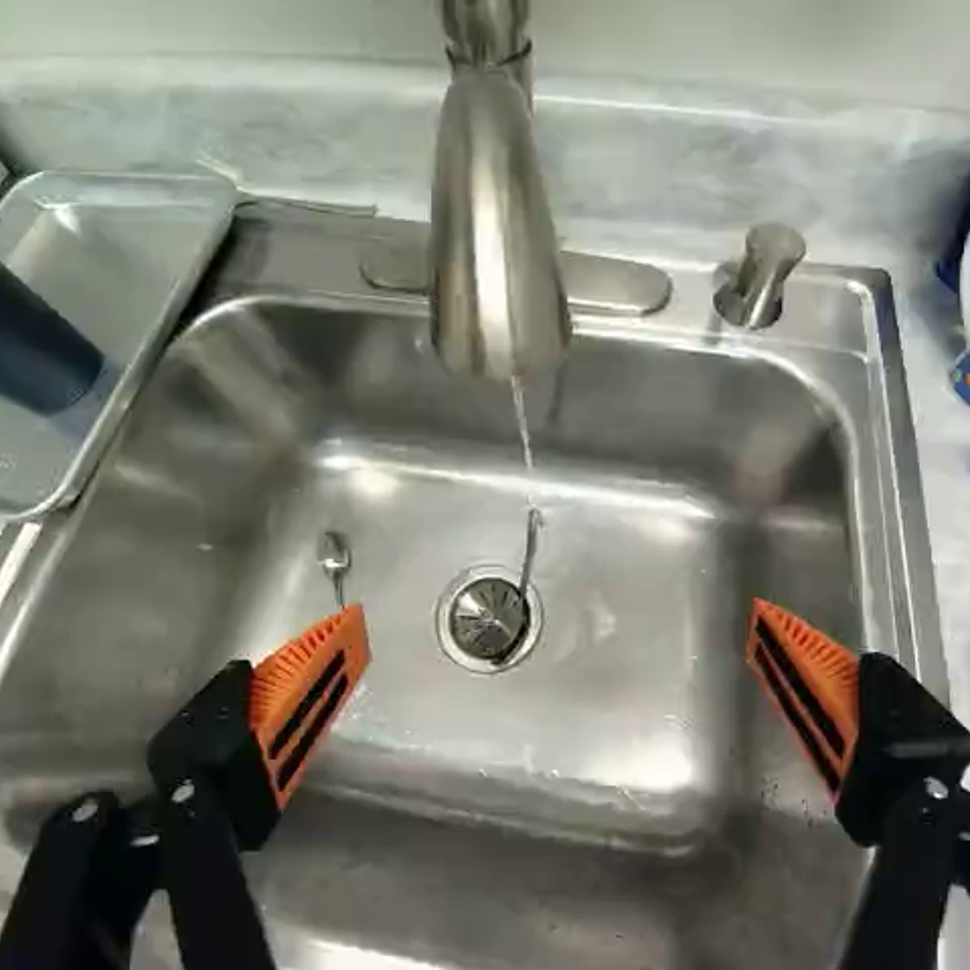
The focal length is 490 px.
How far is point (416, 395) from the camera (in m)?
0.488
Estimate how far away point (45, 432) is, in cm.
36.1
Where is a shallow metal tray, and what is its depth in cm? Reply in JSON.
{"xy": [114, 250], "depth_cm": 43.1}
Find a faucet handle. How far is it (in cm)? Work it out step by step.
Position in the image: (748, 300)
Endpoints: (737, 264), (783, 286)
Apparent span = √((783 - 737)² + (286 - 264)²) = 51 px
Real span ≈ 3.7 cm
Depth = focal length × real span / apparent span = 490 × 3.7 / 51 = 35.5 cm
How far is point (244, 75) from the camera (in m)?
0.373
